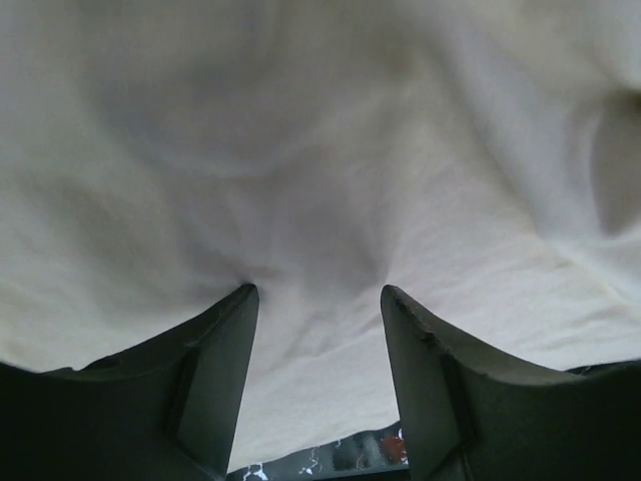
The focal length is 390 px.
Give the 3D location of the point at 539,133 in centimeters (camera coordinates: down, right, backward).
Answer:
(-3.6, 7.1, -12.6)

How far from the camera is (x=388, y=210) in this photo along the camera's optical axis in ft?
0.45

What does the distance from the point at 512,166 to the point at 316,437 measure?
7.90 inches

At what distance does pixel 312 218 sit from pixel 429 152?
4.4 cm

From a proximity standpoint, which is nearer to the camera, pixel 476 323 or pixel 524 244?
pixel 524 244

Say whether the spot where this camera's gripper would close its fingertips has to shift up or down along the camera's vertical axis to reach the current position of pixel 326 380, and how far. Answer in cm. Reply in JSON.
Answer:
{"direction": "down", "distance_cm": 5.2}

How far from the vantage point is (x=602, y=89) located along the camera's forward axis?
119 millimetres

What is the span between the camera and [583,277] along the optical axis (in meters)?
0.18

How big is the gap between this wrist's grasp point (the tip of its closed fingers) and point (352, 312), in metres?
0.03

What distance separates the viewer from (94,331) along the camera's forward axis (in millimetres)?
151

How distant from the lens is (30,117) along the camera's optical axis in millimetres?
98

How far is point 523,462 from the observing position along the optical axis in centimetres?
5.3

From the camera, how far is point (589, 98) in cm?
12.1

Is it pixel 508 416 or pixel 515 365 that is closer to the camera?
pixel 508 416

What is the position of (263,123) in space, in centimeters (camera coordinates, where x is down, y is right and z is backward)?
(-3.4, -1.6, -10.9)

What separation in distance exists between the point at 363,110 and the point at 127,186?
0.07 m

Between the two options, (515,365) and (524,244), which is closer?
(515,365)

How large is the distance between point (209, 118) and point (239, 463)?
0.740 ft

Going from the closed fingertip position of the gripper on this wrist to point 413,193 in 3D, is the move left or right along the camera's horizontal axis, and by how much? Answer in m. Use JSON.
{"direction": "right", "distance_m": 0.033}

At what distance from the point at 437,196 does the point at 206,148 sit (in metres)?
0.08

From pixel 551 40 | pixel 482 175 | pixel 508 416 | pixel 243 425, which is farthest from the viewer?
pixel 243 425

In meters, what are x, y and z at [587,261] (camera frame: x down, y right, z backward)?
(0.007, 0.115, -0.167)

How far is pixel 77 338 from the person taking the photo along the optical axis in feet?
0.50

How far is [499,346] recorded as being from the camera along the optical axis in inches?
8.29

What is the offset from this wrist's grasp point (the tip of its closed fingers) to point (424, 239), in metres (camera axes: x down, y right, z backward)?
(-0.021, 0.041, 0.000)

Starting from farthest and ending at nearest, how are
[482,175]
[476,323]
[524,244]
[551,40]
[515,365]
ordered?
[476,323], [524,244], [482,175], [551,40], [515,365]

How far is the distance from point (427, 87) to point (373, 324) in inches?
4.17
